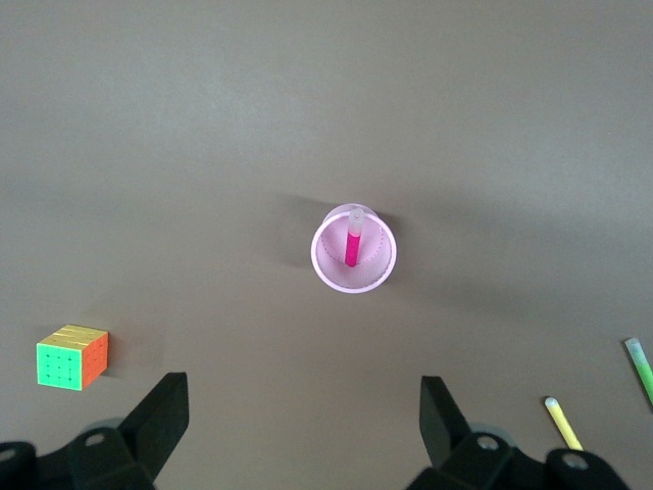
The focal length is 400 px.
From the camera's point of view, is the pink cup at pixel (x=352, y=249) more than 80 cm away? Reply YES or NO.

NO.

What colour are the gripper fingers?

The gripper fingers are black.

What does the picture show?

A plain greyish surface holds a pink cup with a pink marker-like stick in it, a colourful puzzle cube, and a yellow and a green stick, with black gripper fingers at the bottom edge.

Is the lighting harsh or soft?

The lighting is fairly soft, with diffuse shadows on the surface.

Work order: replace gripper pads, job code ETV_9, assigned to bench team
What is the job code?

The job code is ETV_9.

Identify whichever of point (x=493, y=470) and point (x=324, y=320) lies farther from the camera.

Point (x=324, y=320).

